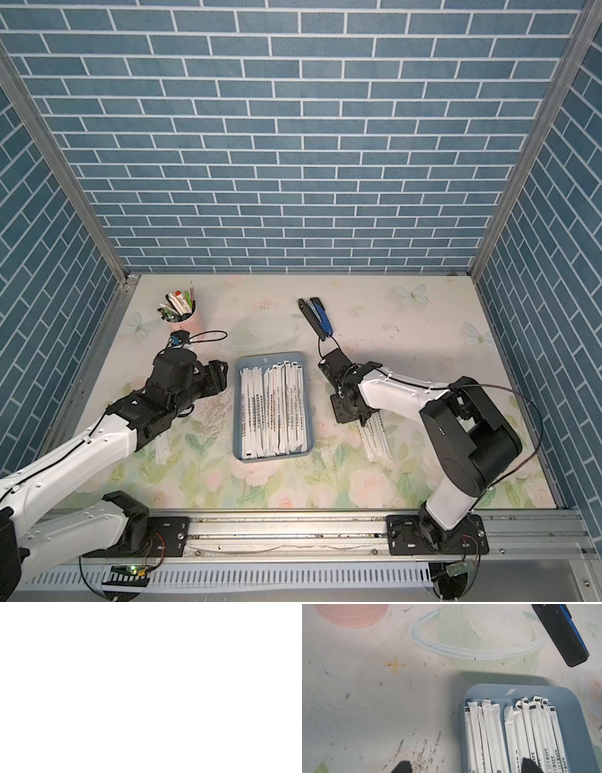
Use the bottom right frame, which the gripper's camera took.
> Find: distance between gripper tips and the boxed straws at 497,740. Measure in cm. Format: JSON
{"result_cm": 14}
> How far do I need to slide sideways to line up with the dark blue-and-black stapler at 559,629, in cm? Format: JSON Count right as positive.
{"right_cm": 19}
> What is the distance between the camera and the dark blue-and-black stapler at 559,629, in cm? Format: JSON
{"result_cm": 34}
